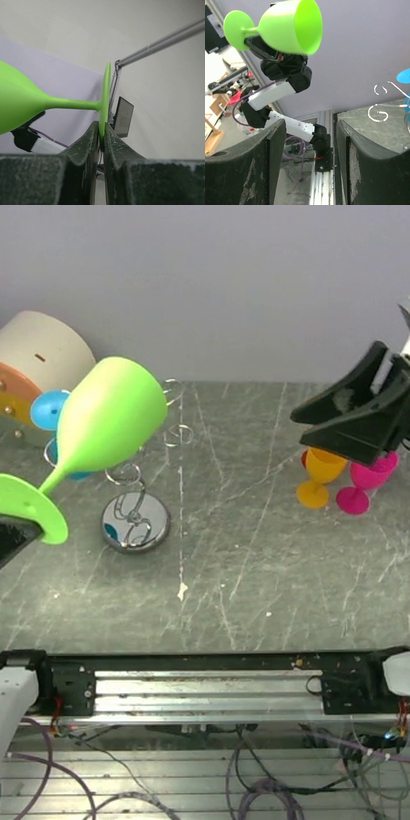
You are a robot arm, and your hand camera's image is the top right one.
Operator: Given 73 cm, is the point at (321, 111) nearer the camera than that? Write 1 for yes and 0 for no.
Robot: 0
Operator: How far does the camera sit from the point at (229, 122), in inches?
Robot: 123.7 in or so.
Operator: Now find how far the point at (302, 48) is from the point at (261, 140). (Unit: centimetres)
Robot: I'd say 21.0 cm.
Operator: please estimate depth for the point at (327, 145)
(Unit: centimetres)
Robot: Close to 73.5 cm.
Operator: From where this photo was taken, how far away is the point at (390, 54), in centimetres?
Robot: The depth is 76.0 cm.
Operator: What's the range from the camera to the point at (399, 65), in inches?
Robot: Approximately 31.0 in.
